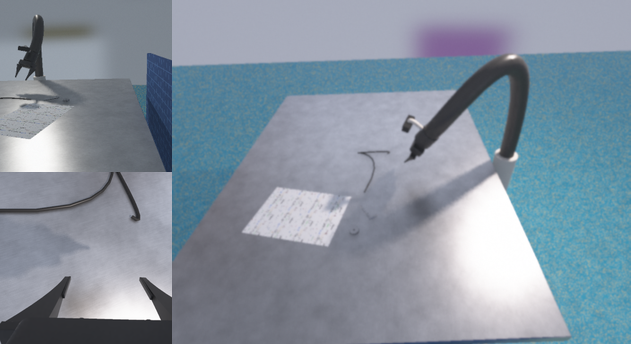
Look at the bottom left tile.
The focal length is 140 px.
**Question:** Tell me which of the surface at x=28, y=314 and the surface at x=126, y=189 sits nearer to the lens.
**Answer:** The surface at x=28, y=314.

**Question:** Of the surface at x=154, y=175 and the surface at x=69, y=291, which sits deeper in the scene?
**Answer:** The surface at x=154, y=175.

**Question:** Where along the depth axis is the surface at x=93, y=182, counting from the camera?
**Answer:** 25.9 cm.

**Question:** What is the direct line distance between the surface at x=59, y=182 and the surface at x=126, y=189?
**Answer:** 12.5 cm.

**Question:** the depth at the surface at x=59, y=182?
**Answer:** 25.2 cm.

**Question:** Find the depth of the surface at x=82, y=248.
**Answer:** 22.9 cm.

